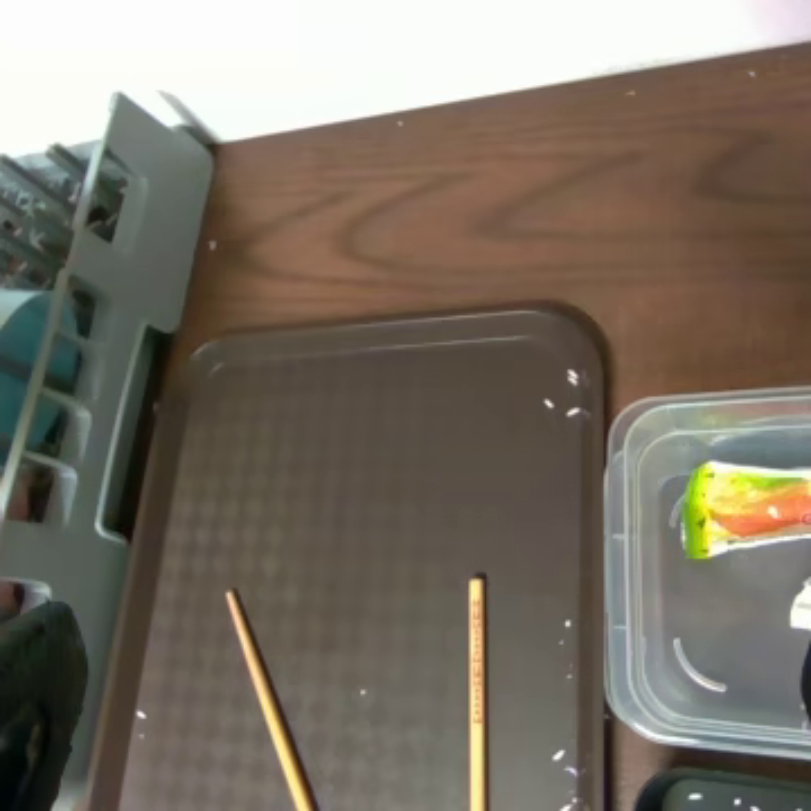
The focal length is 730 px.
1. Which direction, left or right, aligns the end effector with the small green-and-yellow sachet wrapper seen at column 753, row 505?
Right.
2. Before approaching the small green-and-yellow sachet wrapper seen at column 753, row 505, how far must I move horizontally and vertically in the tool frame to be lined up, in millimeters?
146 millimeters to the right, 113 millimeters down.
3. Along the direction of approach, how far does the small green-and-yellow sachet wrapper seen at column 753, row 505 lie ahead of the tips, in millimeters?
217 millimeters.
